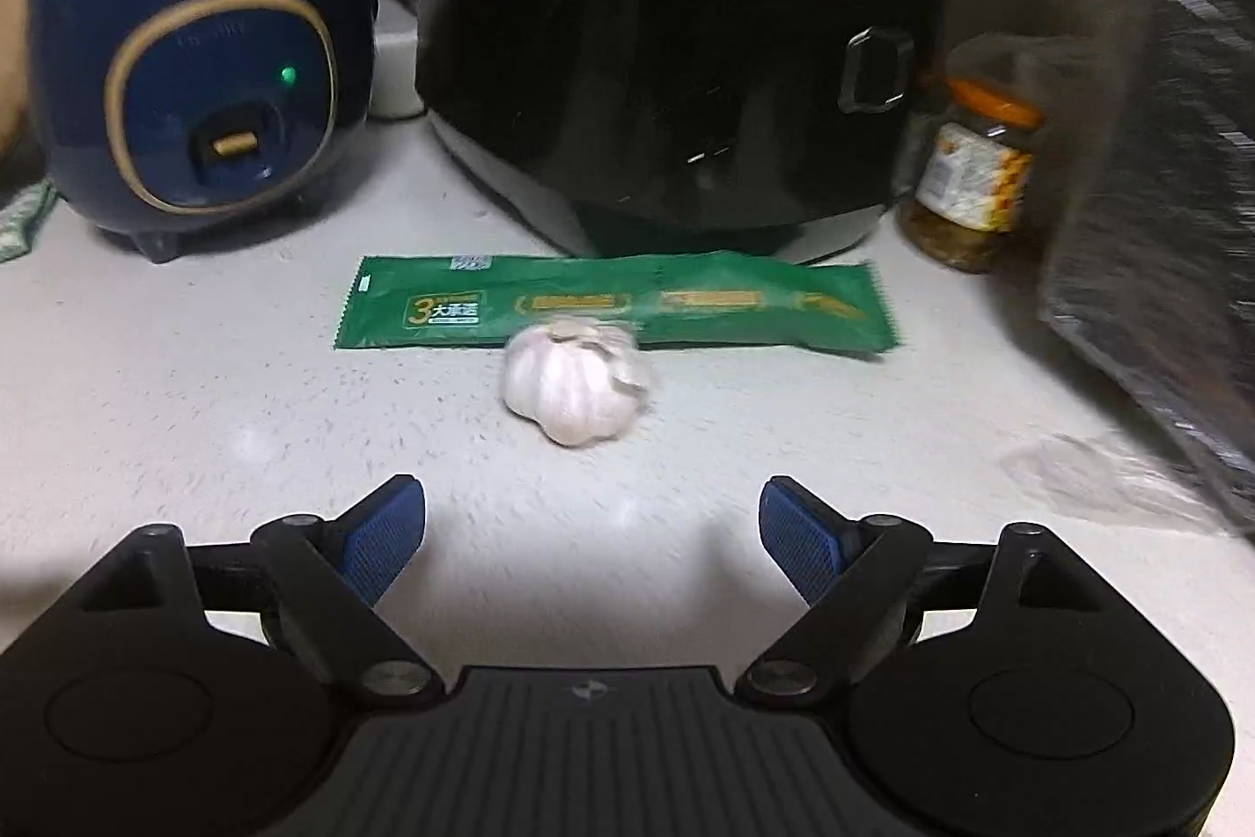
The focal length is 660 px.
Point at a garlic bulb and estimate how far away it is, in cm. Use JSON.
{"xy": [573, 378], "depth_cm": 22.1}
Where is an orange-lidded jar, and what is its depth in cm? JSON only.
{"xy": [977, 176], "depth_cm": 34.0}
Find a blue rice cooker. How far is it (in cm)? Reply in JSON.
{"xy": [203, 70], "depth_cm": 24.1}
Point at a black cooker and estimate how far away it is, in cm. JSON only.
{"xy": [652, 88], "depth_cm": 26.2}
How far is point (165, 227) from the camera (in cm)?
28.8
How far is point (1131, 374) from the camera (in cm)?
24.0
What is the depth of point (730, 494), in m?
0.222
